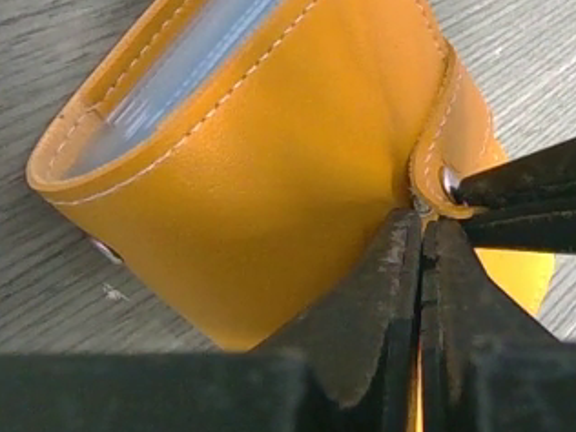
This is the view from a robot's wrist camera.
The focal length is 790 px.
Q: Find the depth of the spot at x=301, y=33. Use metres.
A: About 0.120 metres.
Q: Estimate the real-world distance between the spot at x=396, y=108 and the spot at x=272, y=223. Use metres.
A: Estimated: 0.031 metres.
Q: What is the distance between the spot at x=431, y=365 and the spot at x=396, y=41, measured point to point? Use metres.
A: It's about 0.071 metres.
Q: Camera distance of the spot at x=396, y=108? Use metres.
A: I'd estimate 0.138 metres.
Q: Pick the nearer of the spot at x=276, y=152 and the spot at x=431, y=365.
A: Looks like the spot at x=431, y=365.
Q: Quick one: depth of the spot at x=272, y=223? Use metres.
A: Maybe 0.126 metres.
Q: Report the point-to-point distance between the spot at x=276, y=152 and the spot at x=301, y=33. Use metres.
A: Just about 0.019 metres.
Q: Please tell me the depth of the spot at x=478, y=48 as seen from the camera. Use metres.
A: 0.200 metres, roughly.
